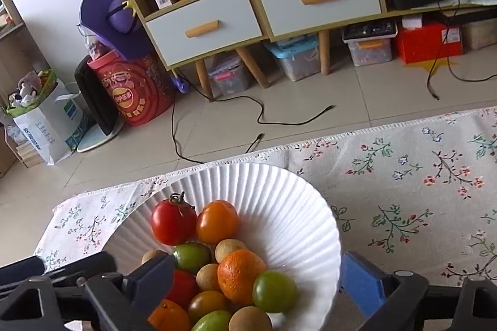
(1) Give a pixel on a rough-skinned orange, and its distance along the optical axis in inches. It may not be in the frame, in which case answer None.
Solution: (240,274), 8.2 in
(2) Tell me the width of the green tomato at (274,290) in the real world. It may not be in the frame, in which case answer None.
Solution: 1.1 in
